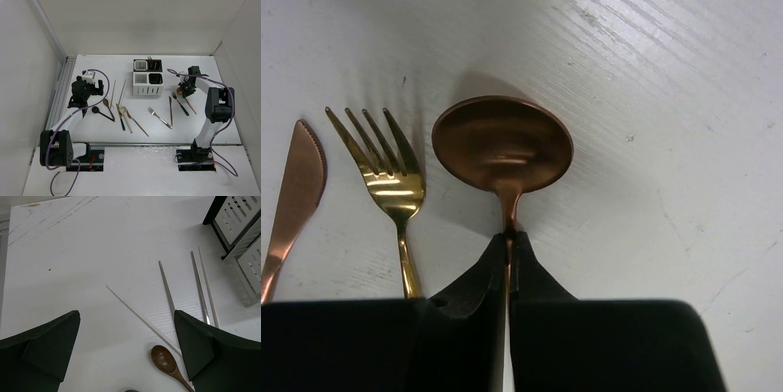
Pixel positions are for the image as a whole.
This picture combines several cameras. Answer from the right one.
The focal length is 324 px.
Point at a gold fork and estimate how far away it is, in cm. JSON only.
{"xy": [384, 167], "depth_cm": 12.9}
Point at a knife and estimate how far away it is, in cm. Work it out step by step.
Location: (298, 184)
Edges: (275, 210), (310, 218)
Span in pixels = √((310 − 275)² + (218 − 210)²) = 36 px
Real span ≈ 1.5 cm
Distance from the camera = focal length × real span ÷ span in pixels = 324 × 1.5 ÷ 36 = 13.5 cm
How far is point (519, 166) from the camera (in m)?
0.127
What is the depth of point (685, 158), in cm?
13.3
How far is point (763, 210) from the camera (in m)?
0.148
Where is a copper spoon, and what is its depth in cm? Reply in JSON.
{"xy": [503, 143], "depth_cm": 12.3}
